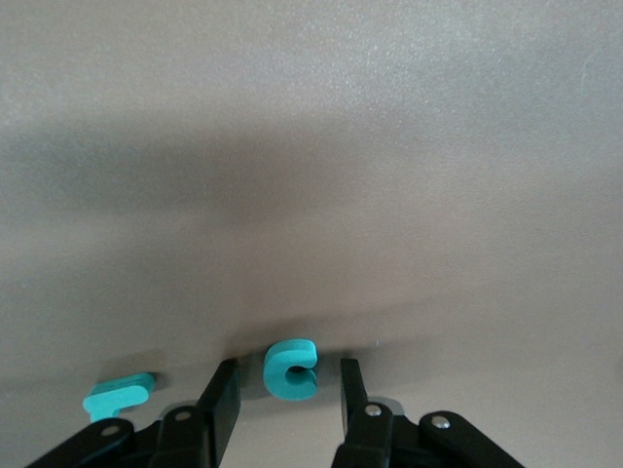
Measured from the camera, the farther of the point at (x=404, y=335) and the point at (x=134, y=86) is the point at (x=404, y=335).
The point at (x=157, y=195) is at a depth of 13.1cm.
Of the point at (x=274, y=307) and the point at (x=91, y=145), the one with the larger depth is the point at (x=274, y=307).
